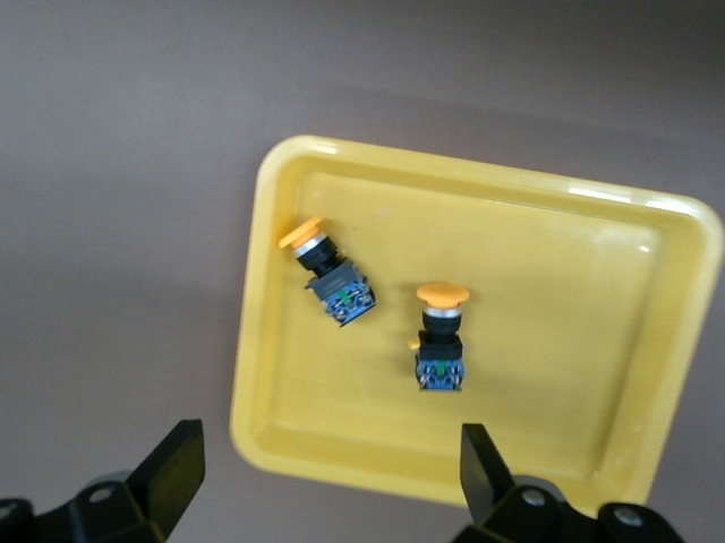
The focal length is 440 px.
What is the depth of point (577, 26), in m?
0.309
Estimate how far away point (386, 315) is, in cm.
35.3
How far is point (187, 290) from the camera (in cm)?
35.8
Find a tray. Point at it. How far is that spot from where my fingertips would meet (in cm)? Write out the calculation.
Where the fingertips would meet: pixel (336, 432), depth ≈ 16.4 cm
Tray: pixel (257, 339), depth ≈ 33.8 cm
Ahead = object depth − fingertip depth = 33.8 − 16.4 = 17.4 cm
Right of the fingertips ≈ -7.2 cm
Down from the fingertips ≈ -0.8 cm
Distance = √(ahead² + right² + down²) = √(17.4² + (-7.2)² + (-0.8)²) = 18.8 cm
